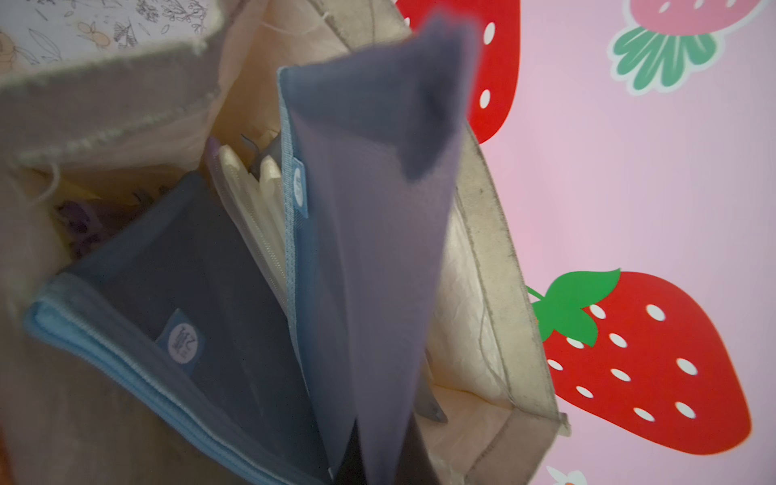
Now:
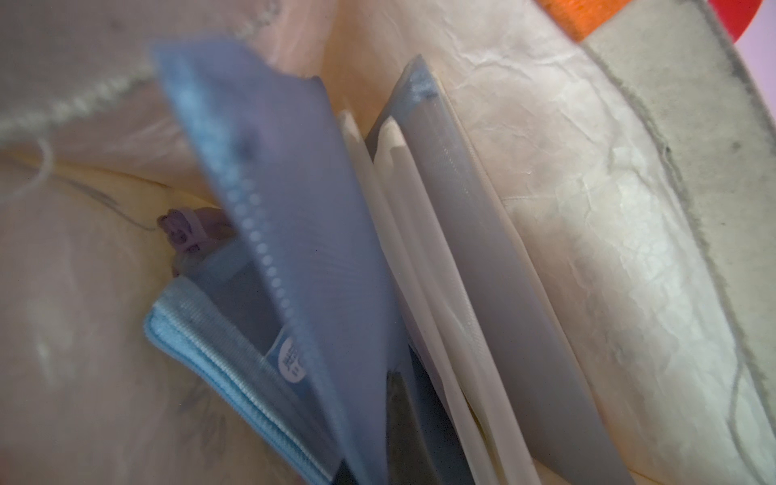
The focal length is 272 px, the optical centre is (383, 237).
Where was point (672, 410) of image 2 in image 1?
[458, 339]
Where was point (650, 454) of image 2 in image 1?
[449, 370]
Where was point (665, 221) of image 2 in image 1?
[456, 229]
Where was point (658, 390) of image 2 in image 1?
[452, 329]
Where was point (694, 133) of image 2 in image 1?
[466, 181]
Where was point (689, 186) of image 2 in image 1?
[465, 210]
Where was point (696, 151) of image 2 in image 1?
[467, 191]
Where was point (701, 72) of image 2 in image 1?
[466, 150]
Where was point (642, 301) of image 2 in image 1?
[446, 276]
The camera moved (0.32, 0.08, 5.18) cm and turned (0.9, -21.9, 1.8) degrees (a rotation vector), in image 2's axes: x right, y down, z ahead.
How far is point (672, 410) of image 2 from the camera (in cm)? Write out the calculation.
Same point in image 1: (458, 339)
Lens distortion: small, but non-square pixels can throw off triangulation
Depth by eye ≈ 13.1 cm
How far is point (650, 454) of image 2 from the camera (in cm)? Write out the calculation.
Same point in image 1: (449, 370)
Lens distortion: small, but non-square pixels can throw off triangulation
Depth by eye ≈ 14.5 cm
